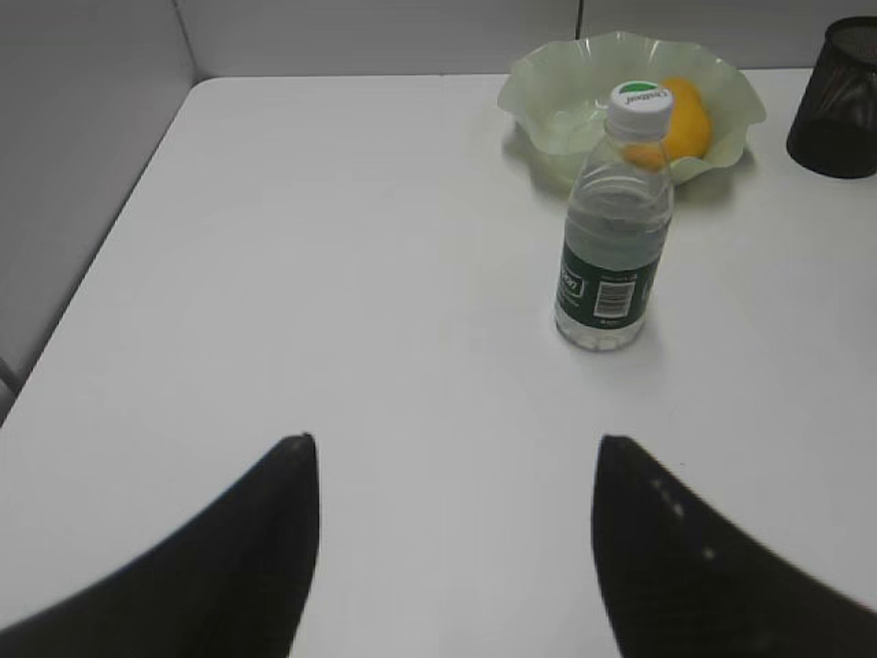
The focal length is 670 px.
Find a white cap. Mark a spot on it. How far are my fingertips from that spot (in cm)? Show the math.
Where the fingertips would meet: pixel (453, 504), depth ≈ 12.0 cm
White cap: pixel (640, 106), depth ≈ 33.8 cm
Ahead = object depth - fingertip depth = 33.8 - 12.0 = 21.8 cm
Right of the fingertips ≈ 9.8 cm
Down from the fingertips ≈ -13.4 cm
Straight-line distance = sqrt(ahead^2 + right^2 + down^2) = sqrt(21.8^2 + 9.8^2 + (-13.4)^2) = 27.4 cm
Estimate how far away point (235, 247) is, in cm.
52.3
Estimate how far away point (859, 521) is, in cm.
35.5
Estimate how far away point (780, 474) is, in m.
0.38
